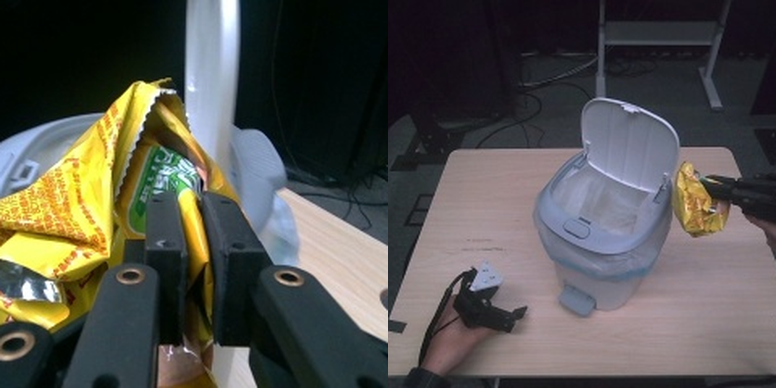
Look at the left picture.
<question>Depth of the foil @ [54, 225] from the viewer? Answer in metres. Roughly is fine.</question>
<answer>Around 0.09 m</answer>
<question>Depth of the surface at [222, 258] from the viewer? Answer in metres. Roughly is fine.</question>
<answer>Around 0.08 m</answer>
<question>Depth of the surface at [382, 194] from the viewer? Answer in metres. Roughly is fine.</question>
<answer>Around 1.81 m</answer>
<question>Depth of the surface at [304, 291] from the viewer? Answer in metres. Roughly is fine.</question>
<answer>Around 0.07 m</answer>
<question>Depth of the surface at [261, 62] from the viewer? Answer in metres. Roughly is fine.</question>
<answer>Around 1.58 m</answer>
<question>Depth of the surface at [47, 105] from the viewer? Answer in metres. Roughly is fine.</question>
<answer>Around 1.14 m</answer>
